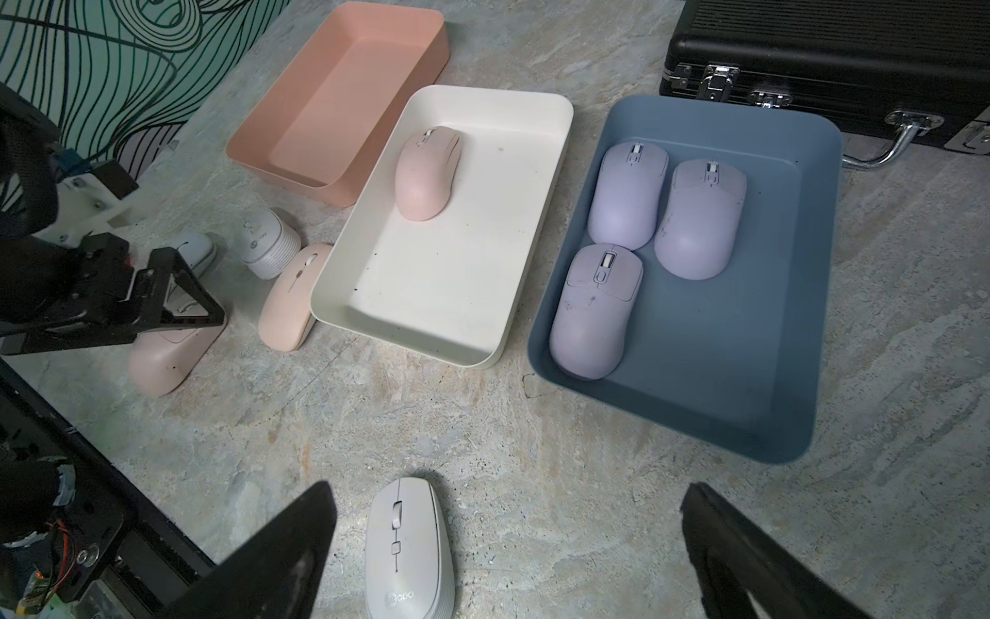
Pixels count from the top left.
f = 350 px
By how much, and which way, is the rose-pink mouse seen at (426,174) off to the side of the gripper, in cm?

8.1 cm to the left.

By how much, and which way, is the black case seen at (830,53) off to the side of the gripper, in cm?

26.8 cm to the right.

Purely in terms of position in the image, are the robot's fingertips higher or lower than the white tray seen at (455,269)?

Lower.

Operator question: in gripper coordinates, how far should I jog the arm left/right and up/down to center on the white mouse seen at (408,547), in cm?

6.7 cm to the left; 16.0 cm down.

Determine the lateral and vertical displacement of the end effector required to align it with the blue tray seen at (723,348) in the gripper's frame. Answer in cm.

17.4 cm to the right; 6.4 cm down.

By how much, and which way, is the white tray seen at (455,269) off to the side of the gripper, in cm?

4.9 cm to the left.

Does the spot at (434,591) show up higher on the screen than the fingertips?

No.

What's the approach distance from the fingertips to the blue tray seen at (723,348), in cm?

Roughly 17.3 cm.

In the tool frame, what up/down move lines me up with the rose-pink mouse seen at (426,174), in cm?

4.2 cm up.

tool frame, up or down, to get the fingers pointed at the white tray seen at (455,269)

Down.

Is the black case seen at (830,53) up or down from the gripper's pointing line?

Up.

